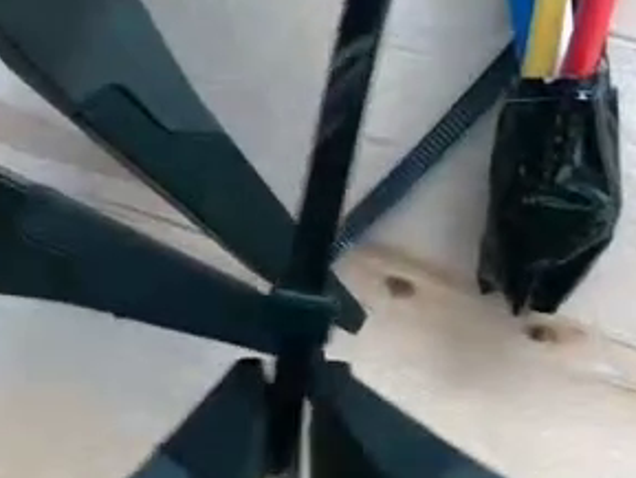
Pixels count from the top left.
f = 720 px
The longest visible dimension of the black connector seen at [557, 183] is 4.1 cm.
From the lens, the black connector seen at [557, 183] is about 12.1 cm away.
